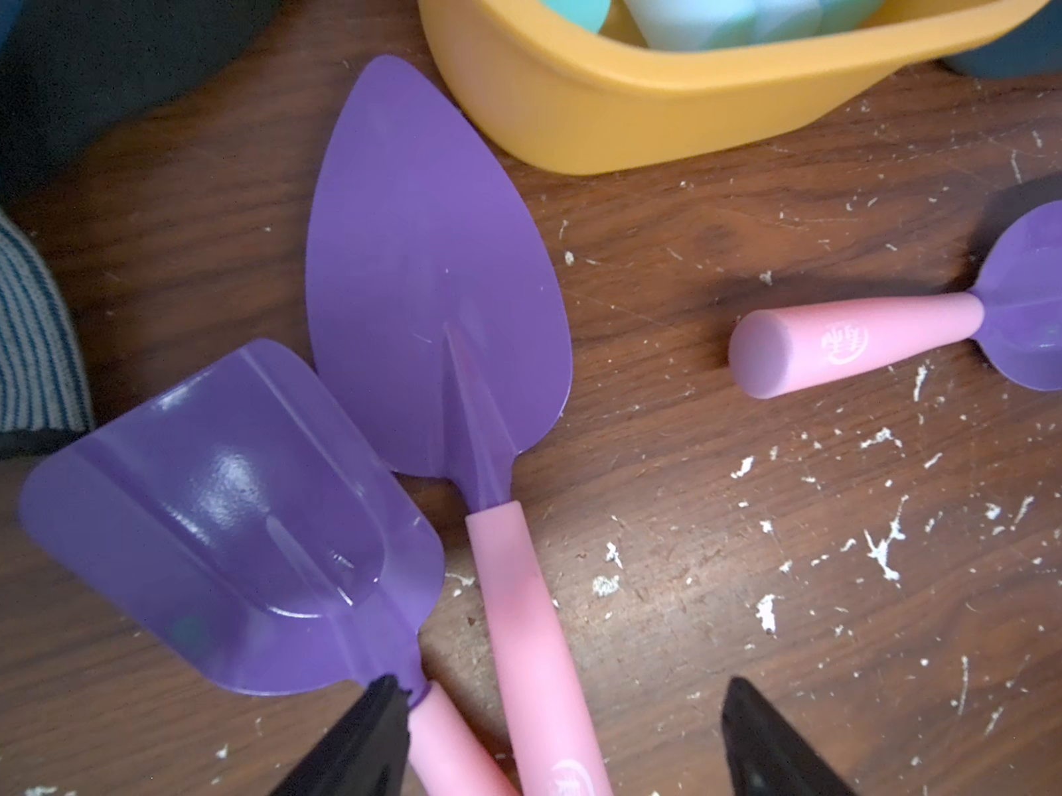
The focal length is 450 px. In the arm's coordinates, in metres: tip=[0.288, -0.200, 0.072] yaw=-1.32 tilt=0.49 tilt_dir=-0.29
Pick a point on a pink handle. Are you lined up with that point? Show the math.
Pink handle: at (545, 708)
Going straight down, the gripper lands at: (527, 615)
Error right in the picture ~ 0.004 m
Error up in the picture ~ -0.022 m
Picture right, in the arm's axes = (cos(yaw), sin(yaw)) = (cos(-1.32), sin(-1.32)) = (0.248, -0.969)
Picture up, in the arm's axes = (-sin(yaw), cos(yaw)) = (0.969, 0.248)
Move = error right * picture right + error up * picture up = 0.004 * (0.248, -0.969) + (-0.022) * (0.969, 0.248) = (-0.020, -0.009) m
Goal = tip + move = (0.288, -0.200) + (-0.020, -0.009) = (0.268, -0.209) m
Length of the move = sqrt((-0.020)**2 + (-0.009)**2) = 0.022 m
Lined up (within 0.02 m)? 0.022 >= 0.02, so no
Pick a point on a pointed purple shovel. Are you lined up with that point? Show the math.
Pointed purple shovel: at (439, 333)
Going straight down, the gripper lands at: (527, 615)
Error right in the picture ~ -0.022 m
Error up in the picture ~ 0.075 m
Picture right, in the arm's axes = (cos(yaw), sin(yaw)) = (cos(-1.32), sin(-1.32)) = (0.248, -0.969)
Picture up, in the arm's axes = (-sin(yaw), cos(yaw)) = (0.969, 0.248)
Move = error right * picture right + error up * picture up = -0.022 * (0.248, -0.969) + 0.075 * (0.969, 0.248) = (0.067, 0.040) m
Goal = tip + move = (0.288, -0.200) + (0.067, 0.040) = (0.355, -0.160) m
Length of the move = sqrt(0.067**2 + 0.040**2) = 0.078 m
Lined up (within 0.02 m)? 0.078 >= 0.02, so no
